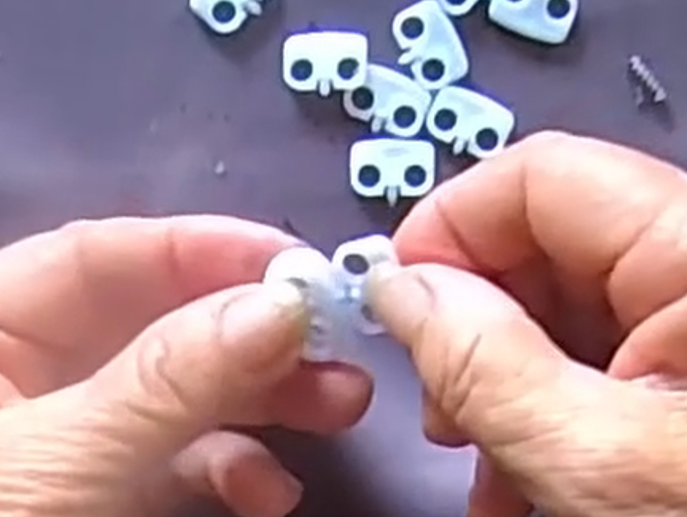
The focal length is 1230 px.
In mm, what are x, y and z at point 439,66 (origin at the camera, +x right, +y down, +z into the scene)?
(21, -42, 270)

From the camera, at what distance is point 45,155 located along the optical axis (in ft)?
0.888

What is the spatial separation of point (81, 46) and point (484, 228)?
10.8 cm

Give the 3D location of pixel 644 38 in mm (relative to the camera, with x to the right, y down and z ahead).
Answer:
(67, -48, 272)

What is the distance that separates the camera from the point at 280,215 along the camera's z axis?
0.897ft

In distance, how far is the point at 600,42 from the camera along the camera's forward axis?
0.272m

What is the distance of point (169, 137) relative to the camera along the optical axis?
0.892 feet

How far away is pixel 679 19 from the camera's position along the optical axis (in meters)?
0.272

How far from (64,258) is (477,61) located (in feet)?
0.330

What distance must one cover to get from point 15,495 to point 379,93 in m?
0.117

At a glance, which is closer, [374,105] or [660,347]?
[660,347]

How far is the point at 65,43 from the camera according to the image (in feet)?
0.888

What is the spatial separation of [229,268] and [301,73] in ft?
0.190

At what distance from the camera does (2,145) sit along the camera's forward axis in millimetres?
270

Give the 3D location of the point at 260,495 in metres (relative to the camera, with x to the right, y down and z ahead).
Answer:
(-0.016, 0.046, 0.238)

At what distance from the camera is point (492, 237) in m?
0.213

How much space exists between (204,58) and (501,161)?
0.289 feet

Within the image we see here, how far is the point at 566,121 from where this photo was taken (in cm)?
27.3

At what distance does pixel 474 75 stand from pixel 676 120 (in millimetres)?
46
